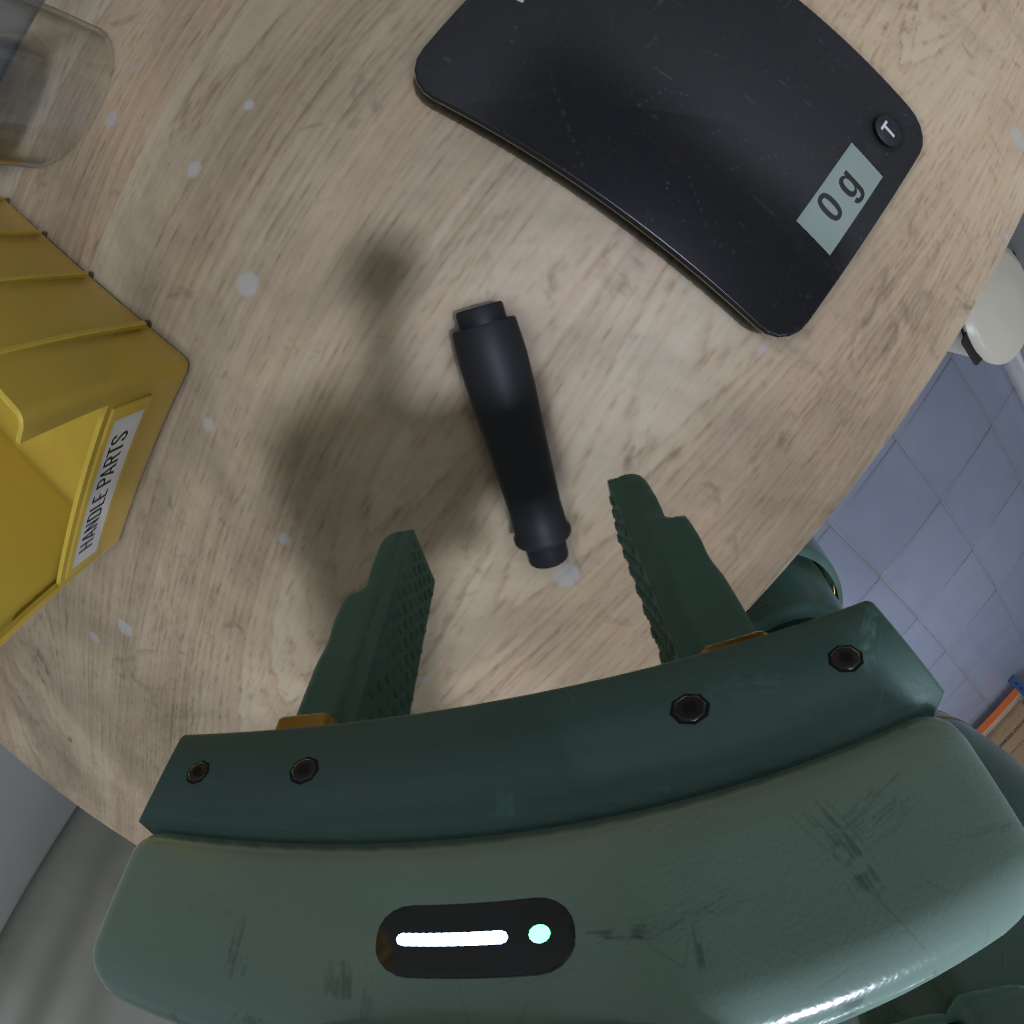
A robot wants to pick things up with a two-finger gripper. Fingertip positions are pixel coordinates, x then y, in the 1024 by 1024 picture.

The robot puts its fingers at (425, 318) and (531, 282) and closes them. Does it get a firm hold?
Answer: No

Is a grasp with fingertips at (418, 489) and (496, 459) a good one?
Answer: No

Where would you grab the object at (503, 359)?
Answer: [[465, 449], [568, 423]]

